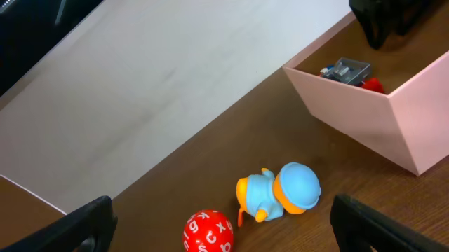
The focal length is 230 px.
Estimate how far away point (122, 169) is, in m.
0.660
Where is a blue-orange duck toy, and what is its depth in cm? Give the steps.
Pixel: (269, 194)
Opposite edges: (238, 200), (318, 183)
Span in the image = sqrt((318 - 238)^2 + (200 - 183)^2) = 82 px
True span ≈ 10.1 cm
Distance = focal length * true span / span in the image = 230 * 10.1 / 82 = 28.3 cm
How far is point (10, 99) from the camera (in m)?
0.541
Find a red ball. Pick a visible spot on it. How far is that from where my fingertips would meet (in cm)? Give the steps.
Where the fingertips would meet: at (222, 207), depth ≈ 9.5 cm
Red ball: at (208, 236), depth ≈ 26.1 cm
Forward = object depth - fingertip depth = 26.1 - 9.5 = 16.6 cm
Right of the fingertips ≈ -1.9 cm
Down from the fingertips ≈ 9.4 cm
Straight-line distance = sqrt(forward^2 + right^2 + down^2) = sqrt(16.6^2 + (-1.9)^2 + 9.4^2) = 19.2 cm
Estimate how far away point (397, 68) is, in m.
0.337
